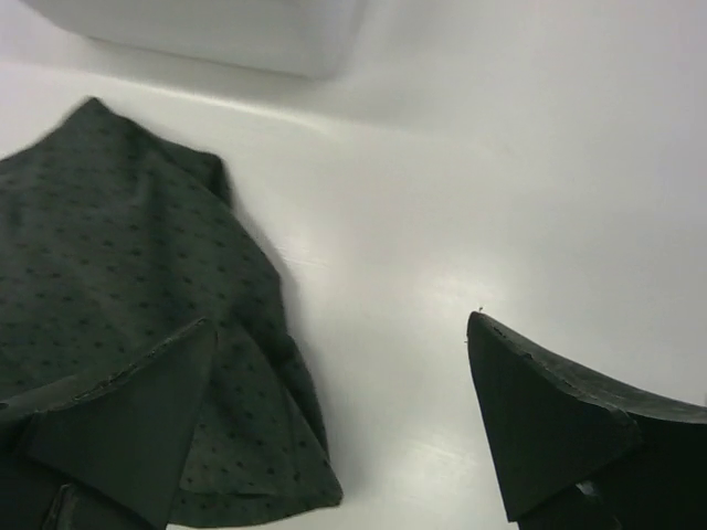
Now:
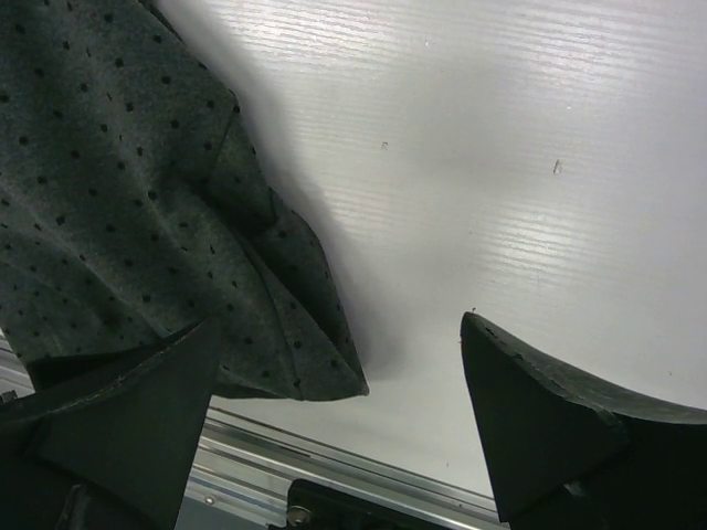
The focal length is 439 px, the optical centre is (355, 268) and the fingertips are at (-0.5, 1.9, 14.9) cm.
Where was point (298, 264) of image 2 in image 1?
[303, 390]
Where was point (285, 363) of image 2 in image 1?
[289, 460]
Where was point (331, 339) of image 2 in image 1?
[322, 447]
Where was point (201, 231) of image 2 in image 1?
[246, 354]
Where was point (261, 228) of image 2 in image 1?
[283, 358]
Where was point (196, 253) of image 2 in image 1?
[238, 370]
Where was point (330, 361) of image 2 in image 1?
[323, 461]
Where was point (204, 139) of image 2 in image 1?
[259, 296]
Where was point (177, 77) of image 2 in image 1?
[252, 258]
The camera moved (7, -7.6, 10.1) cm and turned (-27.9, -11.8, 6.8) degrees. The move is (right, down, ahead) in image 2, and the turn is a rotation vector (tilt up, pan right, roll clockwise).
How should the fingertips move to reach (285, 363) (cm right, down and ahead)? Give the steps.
Match in image 1: (289, 460)
Lens distortion: small
Without the rotation = (289, 460) rotated by (27.9, 11.8, -6.8) degrees = (392, 235)
Parallax in y = 235 - 363 = -128 px
Pixels from centre = 235 - 268 = -33 px
Depth = (focal length · move down - pixels from centre · move ahead) / parallax = (439 · (-7.6) - (-33) · 10.1) / (-128) = (-3336.4 - (-333.3)) / (-128) = -3003.1 / (-128) = 23.5 cm
Right of the camera = (x - centre x) · depth / focal length = (285 - 355) · 23.5 / 439 = -3.7 cm
Down from the camera = (y - centre y) · depth / focal length = (363 - 268) · 23.5 / 439 = 5.1 cm
Offset = (right, down, depth) - fingertips = (-3.7, 5.1, 23.5) - (-0.5, 1.9, 14.9) = (-3.2, 3.2, 8.6) cm
Is that point where the fingertips would close? no
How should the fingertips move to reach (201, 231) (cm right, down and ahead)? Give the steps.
Match in image 1: (246, 354)
Lens distortion: small
Without the rotation = (246, 354) rotated by (27.9, 11.8, -6.8) degrees = (337, 143)
Parallax in x = 337 - 201 = 136 px
Pixels from centre = 337 - 355 = -18 px
Depth = (focal length · move right - pixels from centre · move ahead) / parallax = (439 · 7 - (-18) · 10.1) / 136 = (3073 - (-181.8)) / 136 = 3254.8 / 136 = 23.9 cm
Right of the camera = (x - centre x) · depth / focal length = (201 - 355) · 23.9 / 439 = -8.4 cm
Down from the camera = (y - centre y) · depth / focal length = (231 - 268) · 23.9 / 439 = -2.0 cm
Offset = (right, down, depth) - fingertips = (-8.4, -2.0, 23.9) - (-0.5, 1.9, 14.9) = (-7.9, -3.9, 9.0) cm
Is that point where the fingertips would close? no
